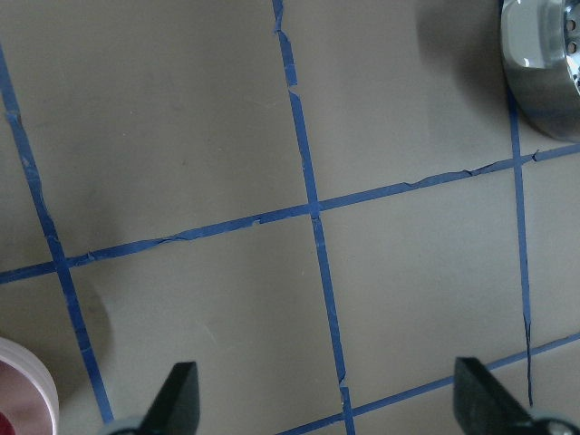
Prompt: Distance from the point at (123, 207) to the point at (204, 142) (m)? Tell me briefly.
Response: Taking depth into account, the point at (204, 142) and the point at (123, 207) are 0.092 m apart.

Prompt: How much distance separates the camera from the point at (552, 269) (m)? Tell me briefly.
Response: The point at (552, 269) appears at a camera distance of 0.496 m.

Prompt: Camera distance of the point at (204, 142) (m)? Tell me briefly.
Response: The distance from the camera to the point at (204, 142) is 0.379 m.

